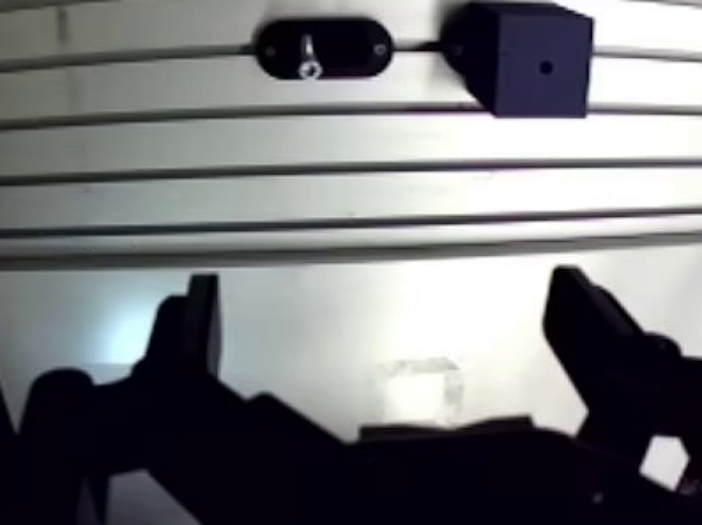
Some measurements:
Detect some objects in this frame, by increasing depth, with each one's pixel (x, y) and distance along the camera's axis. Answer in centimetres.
- black box: [513, 59], 44.0 cm
- metal hook: [310, 68], 47.1 cm
- black oval plate: [345, 48], 49.4 cm

